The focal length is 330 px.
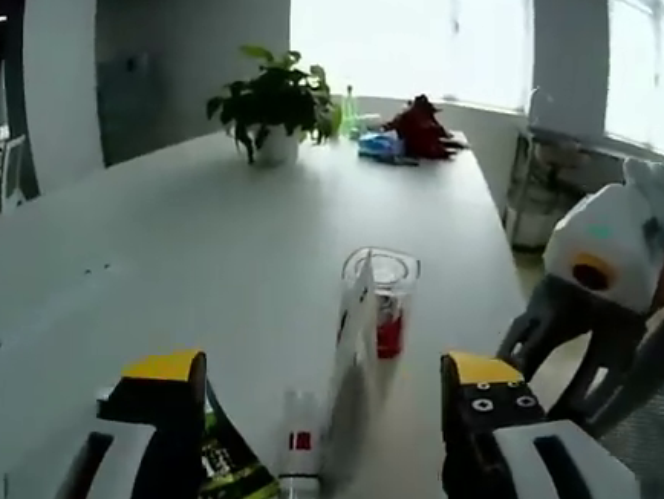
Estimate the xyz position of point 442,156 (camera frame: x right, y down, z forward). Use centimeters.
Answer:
(39.1, -31.5, 105.2)

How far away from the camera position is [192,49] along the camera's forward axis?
7.366 ft

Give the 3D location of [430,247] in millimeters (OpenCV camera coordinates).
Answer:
(163, -2, 520)

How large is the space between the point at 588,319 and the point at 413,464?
169 mm

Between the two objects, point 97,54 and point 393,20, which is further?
point 97,54

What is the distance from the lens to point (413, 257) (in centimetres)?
49.0

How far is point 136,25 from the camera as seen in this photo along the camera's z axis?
2.219 metres

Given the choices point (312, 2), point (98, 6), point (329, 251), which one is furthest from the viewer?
point (98, 6)

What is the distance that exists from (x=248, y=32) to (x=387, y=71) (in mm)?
1159

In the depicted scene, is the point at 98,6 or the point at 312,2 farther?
the point at 98,6

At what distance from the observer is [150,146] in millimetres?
2807

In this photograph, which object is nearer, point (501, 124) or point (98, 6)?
point (501, 124)

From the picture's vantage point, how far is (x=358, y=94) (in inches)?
86.19

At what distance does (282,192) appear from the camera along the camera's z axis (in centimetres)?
72.2

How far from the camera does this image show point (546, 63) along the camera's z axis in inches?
62.41

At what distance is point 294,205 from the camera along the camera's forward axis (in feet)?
2.148

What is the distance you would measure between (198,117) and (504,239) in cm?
275.8

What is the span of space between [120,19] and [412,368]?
3.917m

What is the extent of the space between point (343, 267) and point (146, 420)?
40.3 centimetres

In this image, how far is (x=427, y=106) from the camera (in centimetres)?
108.5

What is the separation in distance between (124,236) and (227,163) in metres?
0.490

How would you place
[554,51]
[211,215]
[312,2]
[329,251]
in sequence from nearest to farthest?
[329,251], [211,215], [554,51], [312,2]

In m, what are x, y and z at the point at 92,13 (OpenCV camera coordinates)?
(-2.043, -1.916, 1.594)
